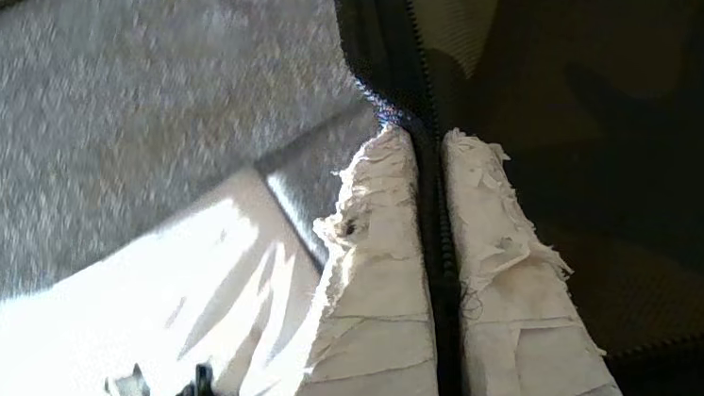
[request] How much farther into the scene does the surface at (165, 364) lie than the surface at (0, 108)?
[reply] 10.9 cm.
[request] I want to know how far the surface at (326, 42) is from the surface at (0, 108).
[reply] 34.6 cm.
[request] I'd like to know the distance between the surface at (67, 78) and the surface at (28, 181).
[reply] 11.9 cm.
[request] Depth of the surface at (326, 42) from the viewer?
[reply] 67.1 cm.
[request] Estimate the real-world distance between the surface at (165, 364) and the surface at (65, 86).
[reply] 34.3 cm.
